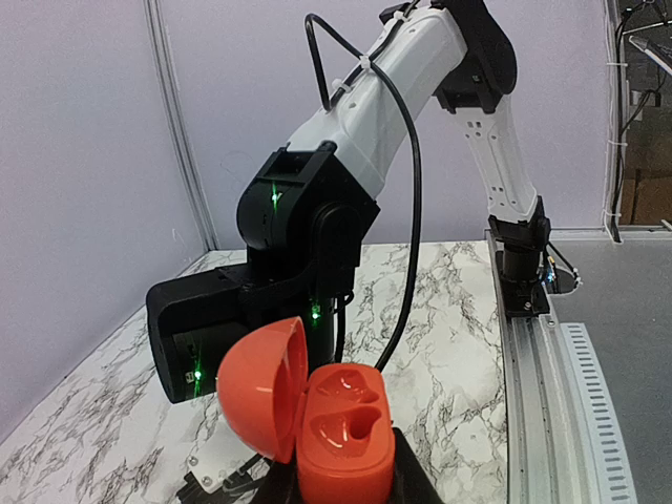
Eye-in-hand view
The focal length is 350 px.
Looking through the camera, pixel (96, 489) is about 0.290 meters away.
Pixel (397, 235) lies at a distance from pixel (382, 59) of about 0.590 meters.
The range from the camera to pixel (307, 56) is 0.672 meters.
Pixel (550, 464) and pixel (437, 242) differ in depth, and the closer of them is pixel (550, 464).
